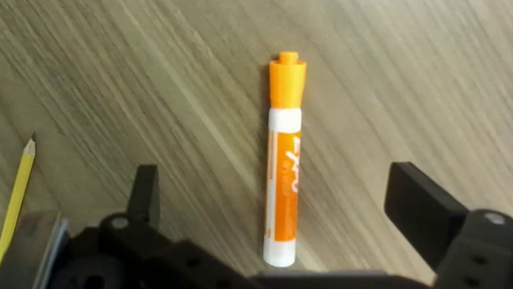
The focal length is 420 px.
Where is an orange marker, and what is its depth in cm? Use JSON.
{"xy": [287, 69], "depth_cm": 21.7}
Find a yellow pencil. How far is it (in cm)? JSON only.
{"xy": [29, 151], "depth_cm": 25.4}
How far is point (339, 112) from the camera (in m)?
0.232
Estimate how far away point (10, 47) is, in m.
0.241
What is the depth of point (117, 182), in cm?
25.7
